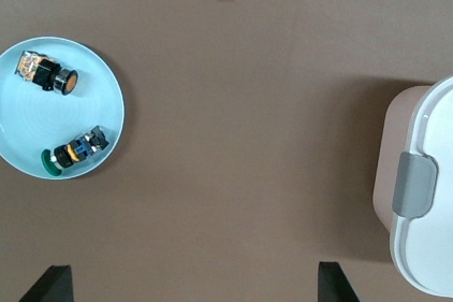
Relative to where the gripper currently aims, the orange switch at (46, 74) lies 210 mm left and 80 mm up.
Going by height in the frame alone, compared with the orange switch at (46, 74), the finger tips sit lower.
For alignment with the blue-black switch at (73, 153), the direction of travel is left.
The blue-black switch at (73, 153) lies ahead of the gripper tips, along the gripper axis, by 355 mm.
